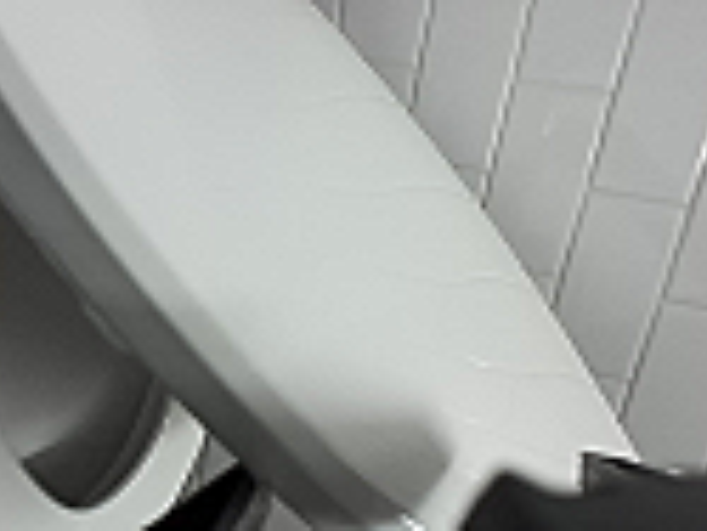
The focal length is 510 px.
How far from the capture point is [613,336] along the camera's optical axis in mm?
416

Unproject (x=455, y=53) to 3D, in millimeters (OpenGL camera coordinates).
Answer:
(82, 173, -421)

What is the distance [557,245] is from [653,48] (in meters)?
0.155

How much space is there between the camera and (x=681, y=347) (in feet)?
1.340

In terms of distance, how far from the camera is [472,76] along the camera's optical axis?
0.416 meters

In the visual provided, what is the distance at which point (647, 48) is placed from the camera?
0.379 metres

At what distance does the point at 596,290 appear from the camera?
415mm

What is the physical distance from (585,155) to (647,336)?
0.154 m

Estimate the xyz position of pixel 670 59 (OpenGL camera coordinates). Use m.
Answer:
(0.227, 0.148, -0.376)

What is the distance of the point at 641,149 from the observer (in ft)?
1.287

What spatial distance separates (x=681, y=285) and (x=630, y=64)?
172mm

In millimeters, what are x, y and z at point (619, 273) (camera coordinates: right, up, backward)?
(213, -7, -415)

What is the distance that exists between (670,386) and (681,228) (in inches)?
5.06

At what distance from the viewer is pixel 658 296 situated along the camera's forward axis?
1.339ft

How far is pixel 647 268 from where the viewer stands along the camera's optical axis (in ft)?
1.336

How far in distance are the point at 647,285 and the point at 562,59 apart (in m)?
0.189

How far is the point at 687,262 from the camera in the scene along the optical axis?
397 mm
